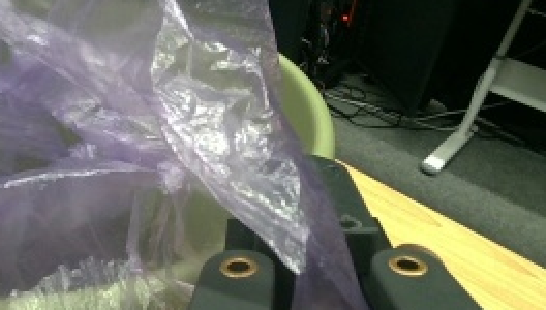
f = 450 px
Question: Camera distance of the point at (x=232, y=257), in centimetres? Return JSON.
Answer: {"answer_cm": 7.4}

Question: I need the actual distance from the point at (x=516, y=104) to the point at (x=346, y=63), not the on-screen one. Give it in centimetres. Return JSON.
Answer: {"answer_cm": 75.0}

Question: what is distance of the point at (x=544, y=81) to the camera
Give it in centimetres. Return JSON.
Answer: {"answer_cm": 170.8}

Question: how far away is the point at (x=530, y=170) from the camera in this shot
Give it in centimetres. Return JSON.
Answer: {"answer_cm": 181.9}

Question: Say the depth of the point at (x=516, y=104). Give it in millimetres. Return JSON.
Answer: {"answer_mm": 1926}

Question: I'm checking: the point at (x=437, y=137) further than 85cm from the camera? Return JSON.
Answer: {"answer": true}

